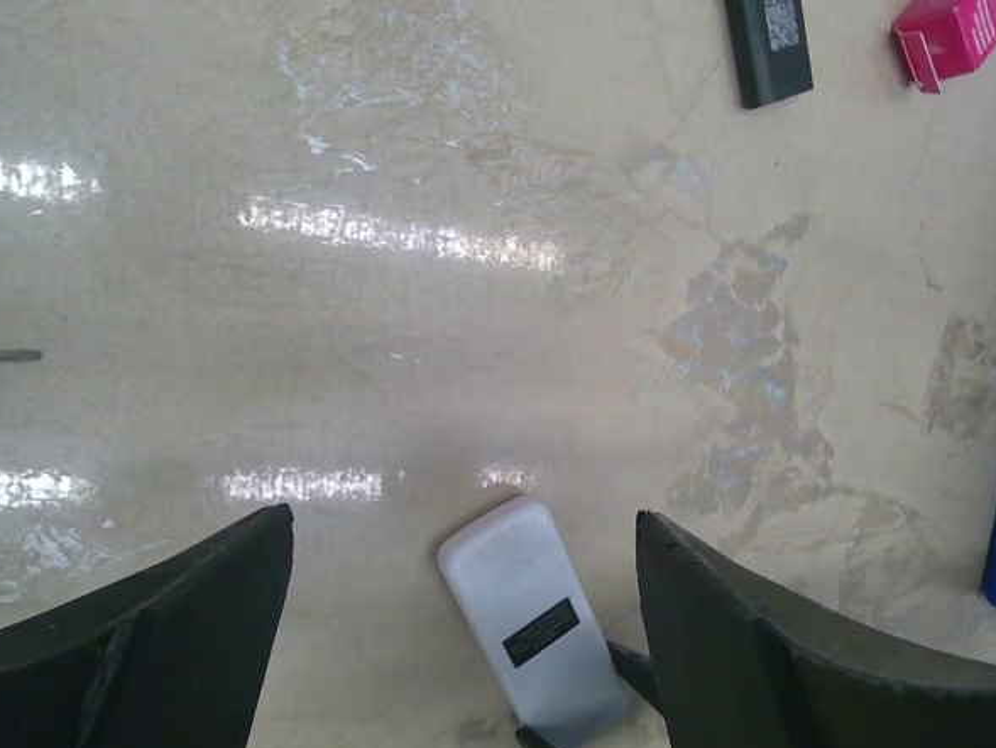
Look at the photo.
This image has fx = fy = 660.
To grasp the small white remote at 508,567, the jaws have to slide right.
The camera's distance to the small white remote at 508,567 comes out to 0.288 meters.
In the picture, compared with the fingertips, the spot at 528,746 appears lower.
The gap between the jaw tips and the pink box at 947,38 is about 0.376 meters.
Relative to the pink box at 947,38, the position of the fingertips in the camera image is lower.
